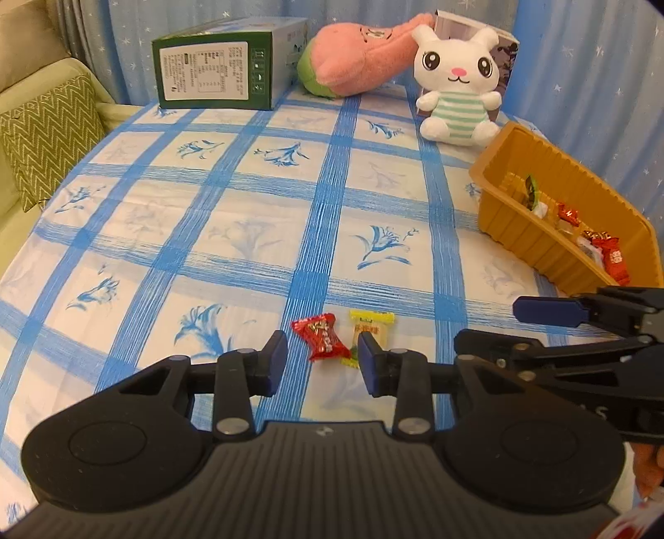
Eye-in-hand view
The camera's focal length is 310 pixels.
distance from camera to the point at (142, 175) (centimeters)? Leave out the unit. 31.1
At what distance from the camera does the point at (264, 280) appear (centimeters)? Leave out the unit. 23.9
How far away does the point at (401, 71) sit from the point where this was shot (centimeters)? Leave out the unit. 42.7
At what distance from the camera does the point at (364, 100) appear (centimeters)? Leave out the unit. 47.4
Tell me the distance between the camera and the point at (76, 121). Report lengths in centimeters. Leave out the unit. 72.1
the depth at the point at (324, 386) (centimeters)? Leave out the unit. 19.1
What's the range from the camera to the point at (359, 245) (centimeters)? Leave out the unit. 26.8
